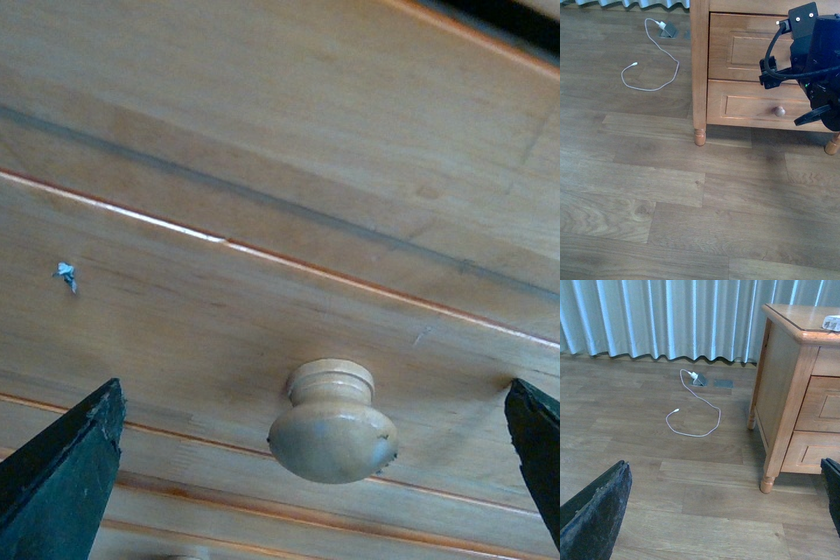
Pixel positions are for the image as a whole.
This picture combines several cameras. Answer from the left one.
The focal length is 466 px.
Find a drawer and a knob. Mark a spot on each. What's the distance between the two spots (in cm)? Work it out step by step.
Drawer: pixel (247, 198), depth ≈ 7.1 cm
Knob: pixel (333, 426), depth ≈ 8.6 cm
Offset in the image plane ≈ 4.2 cm
Depth offset = 8.6 − 7.1 = 1.5 cm
Distance = √(offset in the image plane² + depth offset²) = √(4.2² + 1.5²) = 4.5 cm
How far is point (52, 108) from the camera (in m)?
0.062
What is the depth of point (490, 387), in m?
0.101
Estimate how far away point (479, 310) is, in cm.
8.4
